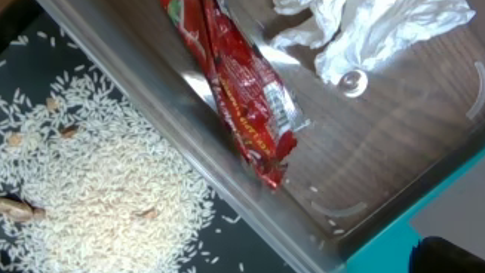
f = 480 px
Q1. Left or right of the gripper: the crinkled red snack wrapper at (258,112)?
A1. Right

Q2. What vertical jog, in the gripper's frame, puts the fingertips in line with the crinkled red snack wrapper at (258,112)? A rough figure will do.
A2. 0.07 meters down

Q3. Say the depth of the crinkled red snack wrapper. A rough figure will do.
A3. About 0.29 meters

